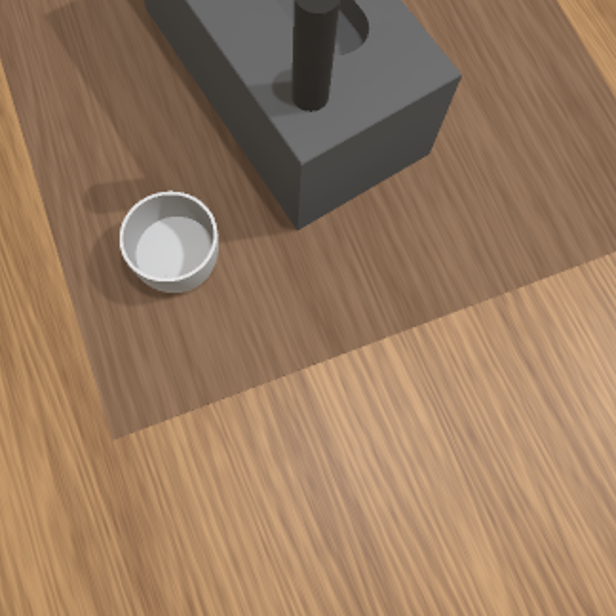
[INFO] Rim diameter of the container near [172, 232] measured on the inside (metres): 0.036
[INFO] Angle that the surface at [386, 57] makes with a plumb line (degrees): 90
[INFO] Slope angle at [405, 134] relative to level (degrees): 90
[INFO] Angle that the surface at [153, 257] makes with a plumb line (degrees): 90
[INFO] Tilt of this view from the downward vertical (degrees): 16
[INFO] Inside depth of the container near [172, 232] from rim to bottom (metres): 0.019
